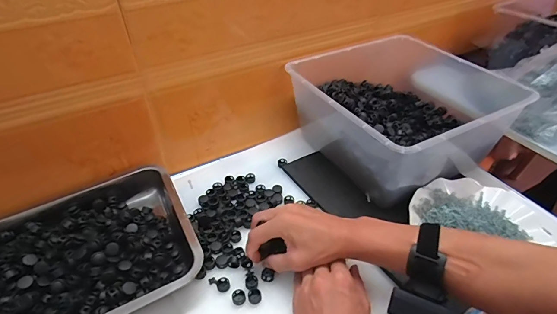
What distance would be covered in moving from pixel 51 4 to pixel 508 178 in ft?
5.897

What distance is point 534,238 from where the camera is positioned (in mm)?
480

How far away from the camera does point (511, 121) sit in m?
0.585

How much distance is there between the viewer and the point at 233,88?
0.604 metres

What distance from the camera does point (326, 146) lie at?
615mm

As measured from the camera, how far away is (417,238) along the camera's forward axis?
0.373 meters

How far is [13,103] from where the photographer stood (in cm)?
46.0

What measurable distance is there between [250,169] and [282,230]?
23.1 cm

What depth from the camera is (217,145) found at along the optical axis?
2.131 feet

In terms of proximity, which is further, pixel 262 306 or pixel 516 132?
pixel 516 132

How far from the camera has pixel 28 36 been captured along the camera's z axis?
42.0 cm

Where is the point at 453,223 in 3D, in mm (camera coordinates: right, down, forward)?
(246, 94, 485)

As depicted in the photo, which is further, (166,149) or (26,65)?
(166,149)

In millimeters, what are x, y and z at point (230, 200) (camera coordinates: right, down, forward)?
(-78, 71, 562)

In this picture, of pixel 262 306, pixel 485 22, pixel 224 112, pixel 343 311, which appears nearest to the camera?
pixel 343 311

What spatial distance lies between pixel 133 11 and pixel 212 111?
0.201 metres

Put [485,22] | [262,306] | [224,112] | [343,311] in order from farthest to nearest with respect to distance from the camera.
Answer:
[485,22] > [224,112] > [262,306] > [343,311]

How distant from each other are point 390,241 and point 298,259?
0.358 ft

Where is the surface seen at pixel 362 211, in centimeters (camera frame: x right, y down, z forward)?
(12.7, 8.3, 52.6)

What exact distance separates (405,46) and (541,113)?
0.916 feet

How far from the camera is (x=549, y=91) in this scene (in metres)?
0.567

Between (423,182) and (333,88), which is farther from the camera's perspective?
(333,88)

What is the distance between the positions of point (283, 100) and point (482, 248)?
435mm
